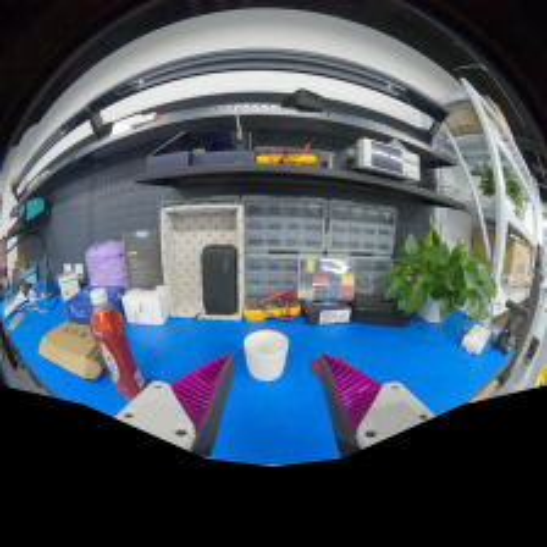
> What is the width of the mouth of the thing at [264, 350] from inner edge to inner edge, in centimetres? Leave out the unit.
7.8
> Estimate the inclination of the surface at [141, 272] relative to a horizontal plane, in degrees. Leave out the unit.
87
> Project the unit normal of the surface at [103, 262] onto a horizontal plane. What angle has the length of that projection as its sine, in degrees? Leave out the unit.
87
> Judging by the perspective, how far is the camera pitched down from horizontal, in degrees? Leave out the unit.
16
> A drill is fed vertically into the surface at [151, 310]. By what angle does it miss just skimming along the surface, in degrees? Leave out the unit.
1
